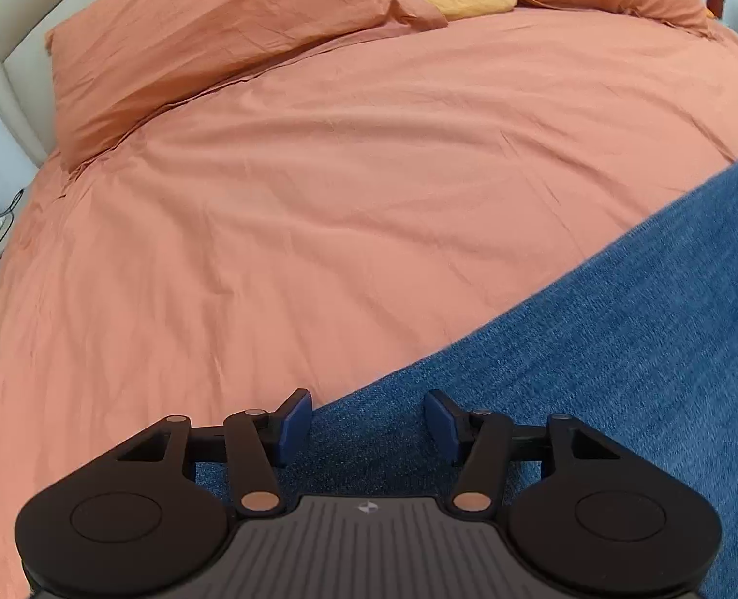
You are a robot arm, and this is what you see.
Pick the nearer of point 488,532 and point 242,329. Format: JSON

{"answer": "point 488,532"}

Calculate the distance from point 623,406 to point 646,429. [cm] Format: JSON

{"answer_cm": 1.7}

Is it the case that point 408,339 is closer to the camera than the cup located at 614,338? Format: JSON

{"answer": null}

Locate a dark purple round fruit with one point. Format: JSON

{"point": null}

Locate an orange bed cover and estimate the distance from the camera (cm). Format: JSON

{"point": [317, 191], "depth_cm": 23.9}

